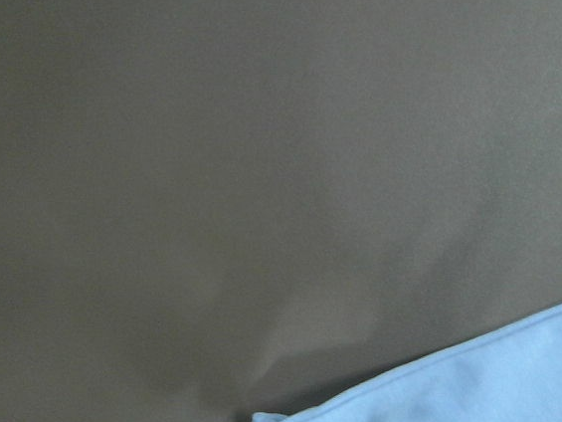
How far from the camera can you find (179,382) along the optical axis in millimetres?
155

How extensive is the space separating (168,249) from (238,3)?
86mm

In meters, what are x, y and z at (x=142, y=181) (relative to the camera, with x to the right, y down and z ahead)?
(-0.046, -0.010, 0.154)

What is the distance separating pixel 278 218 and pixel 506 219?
79 millimetres

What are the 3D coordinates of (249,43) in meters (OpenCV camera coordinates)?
(-0.011, -0.056, 0.157)

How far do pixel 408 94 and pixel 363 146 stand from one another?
24 millimetres

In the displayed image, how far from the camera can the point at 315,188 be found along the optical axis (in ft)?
0.516

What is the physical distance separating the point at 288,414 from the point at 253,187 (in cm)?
7.9

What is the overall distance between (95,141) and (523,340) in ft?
0.532

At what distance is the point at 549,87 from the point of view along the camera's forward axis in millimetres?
162

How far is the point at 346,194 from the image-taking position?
0.517 ft

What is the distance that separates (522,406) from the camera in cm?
16.2

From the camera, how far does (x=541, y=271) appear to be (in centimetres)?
16.1

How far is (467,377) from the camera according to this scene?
160 millimetres

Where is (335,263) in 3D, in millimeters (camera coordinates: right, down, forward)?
(19, 18, 157)

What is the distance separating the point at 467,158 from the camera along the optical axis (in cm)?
16.0

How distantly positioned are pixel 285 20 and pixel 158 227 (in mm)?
82

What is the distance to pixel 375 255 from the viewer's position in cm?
15.8
